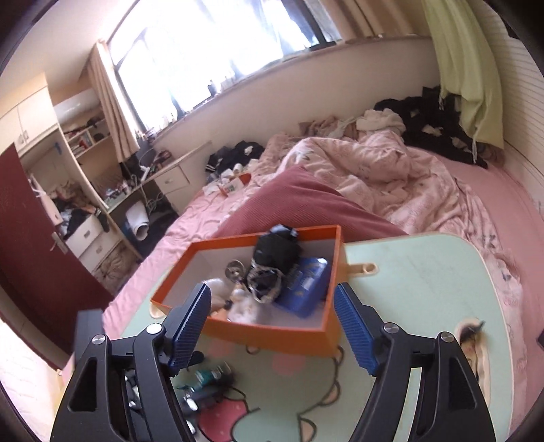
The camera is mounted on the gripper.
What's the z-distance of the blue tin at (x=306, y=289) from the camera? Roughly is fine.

20 cm

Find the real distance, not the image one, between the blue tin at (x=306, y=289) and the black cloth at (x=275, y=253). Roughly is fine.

5 cm

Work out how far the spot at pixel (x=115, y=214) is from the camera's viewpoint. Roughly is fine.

160 cm

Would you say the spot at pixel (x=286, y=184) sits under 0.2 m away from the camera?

no

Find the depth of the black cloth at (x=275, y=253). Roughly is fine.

22 cm

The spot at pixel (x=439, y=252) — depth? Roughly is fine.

20 cm

